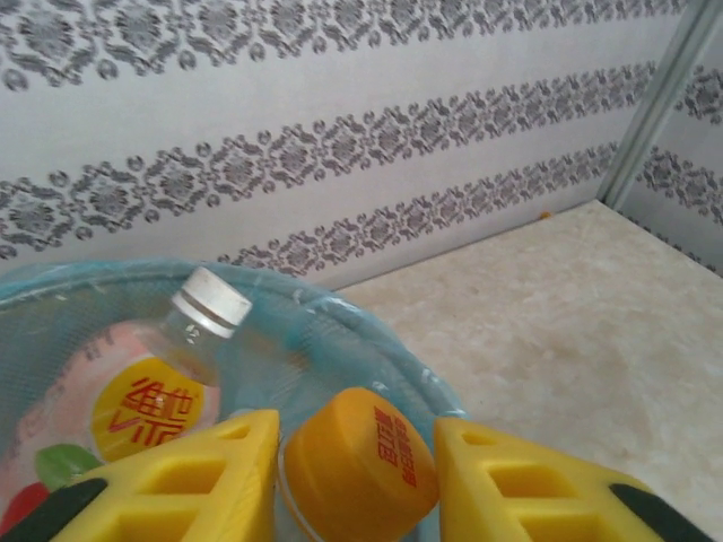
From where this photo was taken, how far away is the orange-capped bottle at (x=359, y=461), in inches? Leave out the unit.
3.2
